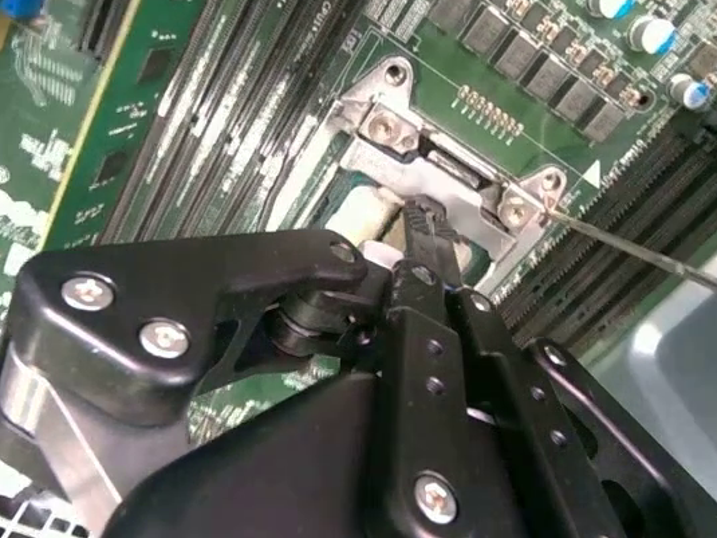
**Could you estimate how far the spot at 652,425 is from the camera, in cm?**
Its depth is about 16.1 cm.

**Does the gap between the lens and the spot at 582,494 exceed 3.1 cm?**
yes

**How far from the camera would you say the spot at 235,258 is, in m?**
Looks like 0.094 m.

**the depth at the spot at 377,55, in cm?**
Looks like 13.9 cm.

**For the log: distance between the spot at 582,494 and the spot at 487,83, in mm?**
Looks like 107 mm.

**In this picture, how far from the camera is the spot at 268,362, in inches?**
Roughly 4.2 in.

